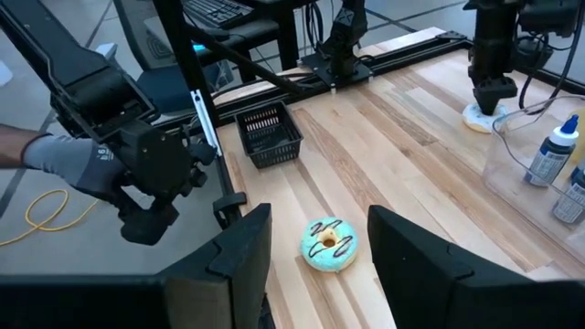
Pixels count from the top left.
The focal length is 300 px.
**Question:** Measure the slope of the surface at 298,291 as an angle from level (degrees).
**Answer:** 0

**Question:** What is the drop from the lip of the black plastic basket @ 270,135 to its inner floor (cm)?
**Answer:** 4

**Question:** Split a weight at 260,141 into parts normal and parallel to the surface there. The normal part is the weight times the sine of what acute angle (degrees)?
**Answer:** 88

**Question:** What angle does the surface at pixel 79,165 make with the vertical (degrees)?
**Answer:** 53

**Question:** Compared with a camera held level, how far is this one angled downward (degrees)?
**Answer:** 43

